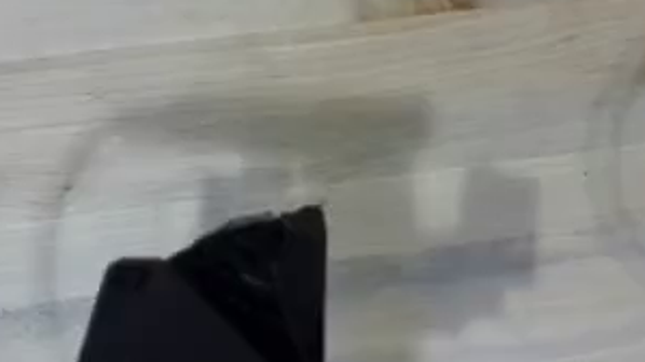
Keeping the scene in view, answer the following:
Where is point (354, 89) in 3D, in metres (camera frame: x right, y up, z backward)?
(0.019, 0.054, -0.461)

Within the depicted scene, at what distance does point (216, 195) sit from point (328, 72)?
97 mm

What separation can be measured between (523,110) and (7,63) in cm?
30.1

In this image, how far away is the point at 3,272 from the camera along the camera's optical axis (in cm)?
45.0

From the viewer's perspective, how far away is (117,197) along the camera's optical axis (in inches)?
17.86

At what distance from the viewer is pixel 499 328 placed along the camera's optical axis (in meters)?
0.471

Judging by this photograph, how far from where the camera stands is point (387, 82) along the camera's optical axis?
1.517ft

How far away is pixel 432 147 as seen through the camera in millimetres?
465

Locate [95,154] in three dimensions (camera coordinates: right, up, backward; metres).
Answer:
(-0.130, 0.016, -0.452)

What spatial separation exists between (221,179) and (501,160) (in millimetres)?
167

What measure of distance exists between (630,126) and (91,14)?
1.068 feet

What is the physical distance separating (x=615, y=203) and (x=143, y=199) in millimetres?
281

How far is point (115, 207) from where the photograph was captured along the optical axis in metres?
0.454

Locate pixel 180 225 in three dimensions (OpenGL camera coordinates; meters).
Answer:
(-0.082, -0.026, -0.456)

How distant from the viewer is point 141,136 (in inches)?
17.85

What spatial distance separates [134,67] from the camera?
452 millimetres

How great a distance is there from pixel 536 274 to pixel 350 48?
17.5cm

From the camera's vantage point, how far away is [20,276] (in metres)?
0.451
